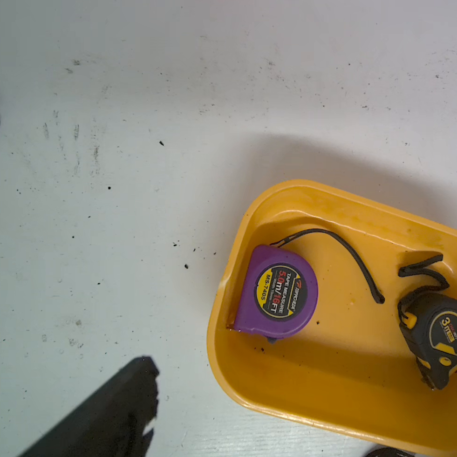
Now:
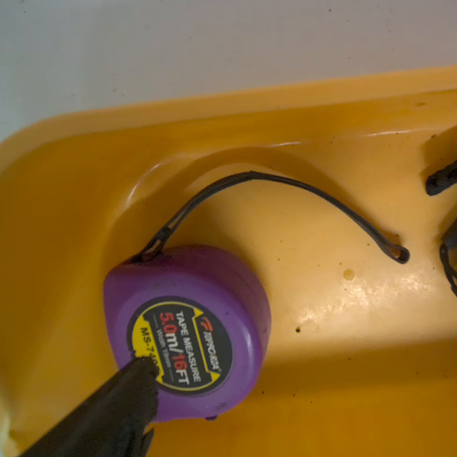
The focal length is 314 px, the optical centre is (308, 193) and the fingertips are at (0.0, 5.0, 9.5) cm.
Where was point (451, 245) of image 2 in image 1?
[404, 303]
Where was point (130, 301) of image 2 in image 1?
[268, 260]
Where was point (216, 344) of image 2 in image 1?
[299, 295]
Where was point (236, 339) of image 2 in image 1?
[309, 297]
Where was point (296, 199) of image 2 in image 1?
[340, 253]
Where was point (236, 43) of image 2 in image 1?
[340, 179]
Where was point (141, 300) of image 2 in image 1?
[274, 261]
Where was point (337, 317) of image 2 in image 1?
[339, 323]
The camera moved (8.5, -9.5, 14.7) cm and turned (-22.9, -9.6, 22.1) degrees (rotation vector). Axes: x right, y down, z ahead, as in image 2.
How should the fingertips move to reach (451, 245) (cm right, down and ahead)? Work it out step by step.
Same point in image 1: (404, 303)
Lens distortion: small, but non-square pixels can throw off triangulation
Depth: about 14.9 cm
Right of the camera: about 6.8 cm
Down from the camera: about 2.3 cm
Offset = (right, down, depth) - fingertips = (6.8, 2.3, 14.9) - (0.0, 5.0, 9.5) = (6.8, -2.7, 5.4) cm
Is that point where the fingertips would close? no
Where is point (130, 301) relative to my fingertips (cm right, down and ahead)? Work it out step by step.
Same point in image 1: (268, 260)
Lens distortion: small
Corrected for the turn = (268, 260) rotated by (22.9, 9.6, -22.1) degrees = (324, 135)
Shift in x = 324 - 130 = 194 px
Pixels from centre = 324 - 308 = 16 px
Depth = (focal length * move right - pixels from centre * move ahead) / shift = (314 * 8.5 - 16 * 14.7) / 194 = (2669 - 235.2) / 194 = 2433.8 / 194 = 12.5 cm
Right of the camera: about -7.1 cm
Down from the camera: about 4.1 cm
Offset = (right, down, depth) - fingertips = (-7.1, 4.1, 12.5) - (0.0, 5.0, 9.5) = (-7.1, -0.9, 3.0) cm
Is that point where the fingertips would close? no
